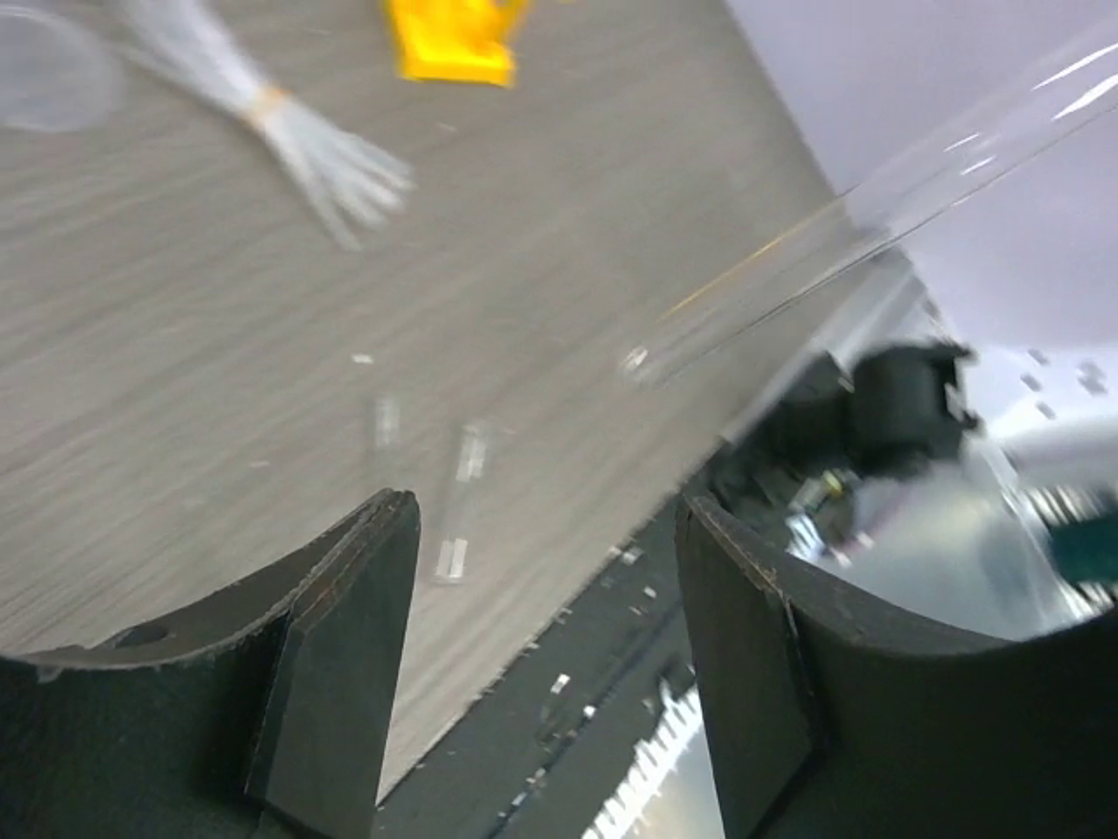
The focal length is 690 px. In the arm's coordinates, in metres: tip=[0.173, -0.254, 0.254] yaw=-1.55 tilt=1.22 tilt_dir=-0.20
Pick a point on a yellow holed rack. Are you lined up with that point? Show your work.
Yellow holed rack: at (451, 39)
Going straight down, the gripper lands at: (302, 572)
Error right in the image ≈ 0.054 m
Error up in the image ≈ 0.341 m
Image right, in the arm's axes = (cos(yaw), sin(yaw)) = (cos(-1.55), sin(-1.55)) = (0.021, -1.000)
Image up, in the arm's axes = (-sin(yaw), cos(yaw)) = (1.000, 0.021)
Move = error right × image right + error up × image up = 0.054 × (0.021, -1.000) + 0.341 × (1.000, 0.021) = (0.342, -0.047) m
Goal = tip + move = (0.173, -0.254) + (0.342, -0.047) = (0.515, -0.301) m
Length of the move = √(0.342² + (-0.047)²) = 0.345 m
Lined up (within 0.02 m)? 0.345 ≥ 0.02, so no
